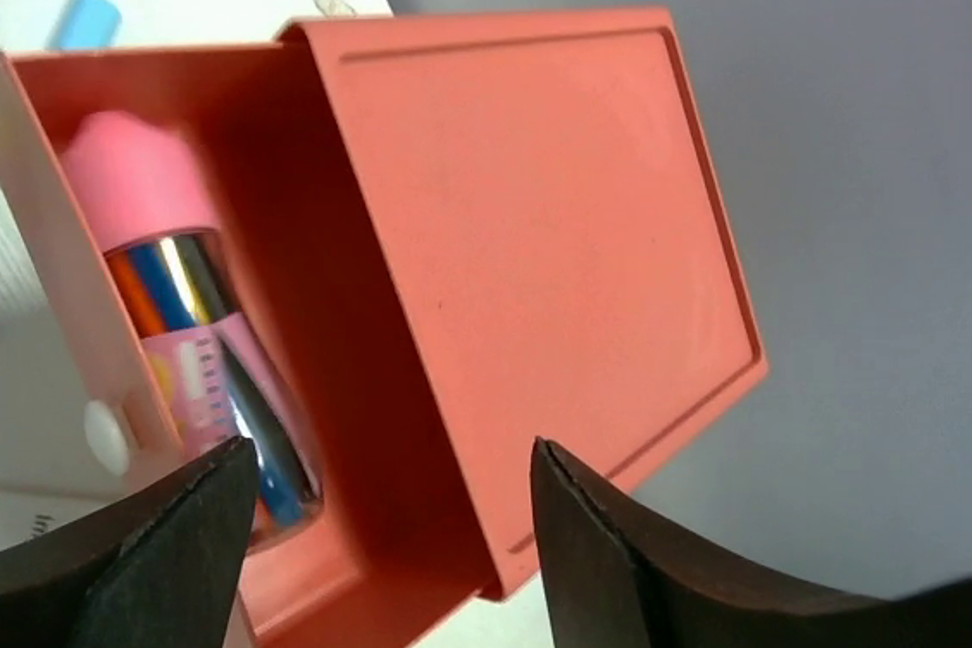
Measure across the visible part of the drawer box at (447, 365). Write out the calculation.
Physical span ≈ 18.2 cm
Opposite edges: (301, 22), (535, 571)
Span in the image = √((535 − 301)² + (571 − 22)²) = 597 px
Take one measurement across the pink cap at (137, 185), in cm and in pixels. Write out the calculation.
Physical span ≈ 4.0 cm
Opposite edges: (107, 110), (158, 236)
Span in the image = √((158 − 107)² + (236 − 110)²) = 136 px
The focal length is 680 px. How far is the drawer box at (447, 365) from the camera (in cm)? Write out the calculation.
Depth = focal length × physical span / span in the image = 680 × 18.2 / 597 = 20.7 cm
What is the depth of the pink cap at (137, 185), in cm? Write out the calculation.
Depth = focal length × physical span / span in the image = 680 × 4.0 / 136 = 20.0 cm
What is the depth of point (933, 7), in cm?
31.0
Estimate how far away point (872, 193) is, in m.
0.361
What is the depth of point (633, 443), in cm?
26.4
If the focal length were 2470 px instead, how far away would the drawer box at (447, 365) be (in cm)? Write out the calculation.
Depth = focal length × physical span / span in the image = 2470 × 18.2 / 597 = 75.3 cm
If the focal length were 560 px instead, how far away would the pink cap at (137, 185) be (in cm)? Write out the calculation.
Depth = focal length × physical span / span in the image = 560 × 4.0 / 136 = 16.5 cm
